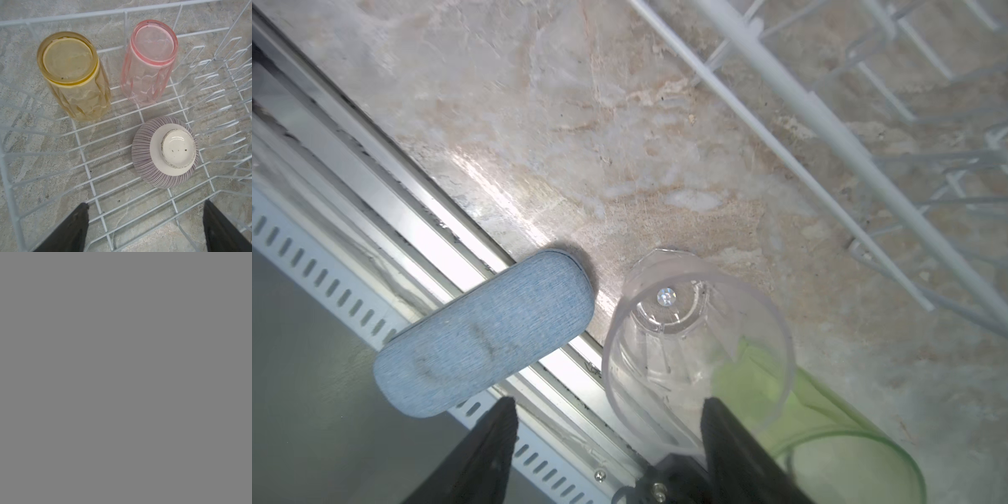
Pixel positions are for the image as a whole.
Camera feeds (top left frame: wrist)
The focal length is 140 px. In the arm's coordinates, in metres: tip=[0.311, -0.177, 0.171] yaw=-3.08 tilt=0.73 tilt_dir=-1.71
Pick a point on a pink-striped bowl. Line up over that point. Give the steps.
Pink-striped bowl: pixel (164, 152)
Where the gripper would land: (126, 185)
Offset right in the image ≈ 0.045 m
Offset up in the image ≈ 0.043 m
Image right, in the arm's axes = (cos(yaw), sin(yaw)) = (cos(-3.08), sin(-3.08)) = (-0.998, -0.062)
Image up, in the arm's axes = (-sin(yaw), cos(yaw)) = (0.062, -0.998)
Move = offset right × image right + offset up × image up = 0.045 × (-0.998, -0.062) + 0.043 × (0.062, -0.998) = (-0.042, -0.046) m
Target = tip + move = (0.311, -0.177) + (-0.042, -0.046) = (0.269, -0.223) m
Distance to move = √((-0.042)² + (-0.046)²) = 0.062 m
Lined up before the move (within 0.02 m)? 0.062 ≥ 0.02, so no
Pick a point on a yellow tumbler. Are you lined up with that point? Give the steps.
Yellow tumbler: pixel (73, 74)
Where the gripper would land: (126, 185)
Offset right in the image ≈ -0.066 m
Offset up in the image ≈ 0.117 m
Image right, in the arm's axes = (cos(yaw), sin(yaw)) = (cos(-3.08), sin(-3.08)) = (-0.998, -0.062)
Image up, in the arm's axes = (-sin(yaw), cos(yaw)) = (0.062, -0.998)
Move = offset right × image right + offset up × image up = -0.066 × (-0.998, -0.062) + 0.117 × (0.062, -0.998) = (0.073, -0.113) m
Target = tip + move = (0.311, -0.177) + (0.073, -0.113) = (0.384, -0.290) m
Distance to move = √(0.073² + (-0.113)²) = 0.135 m
Lined up (within 0.02 m)? 0.135 ≥ 0.02, so no
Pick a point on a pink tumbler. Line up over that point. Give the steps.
Pink tumbler: pixel (149, 61)
Where the gripper would land: (126, 185)
Offset right in the image ≈ 0.018 m
Offset up in the image ≈ 0.145 m
Image right, in the arm's axes = (cos(yaw), sin(yaw)) = (cos(-3.08), sin(-3.08)) = (-0.998, -0.062)
Image up, in the arm's axes = (-sin(yaw), cos(yaw)) = (0.062, -0.998)
Move = offset right × image right + offset up × image up = 0.018 × (-0.998, -0.062) + 0.145 × (0.062, -0.998) = (-0.009, -0.146) m
Target = tip + move = (0.311, -0.177) + (-0.009, -0.146) = (0.302, -0.323) m
Distance to move = √((-0.009)² + (-0.146)²) = 0.146 m
Lined up before the move (within 0.02 m)? 0.146 ≥ 0.02, so no
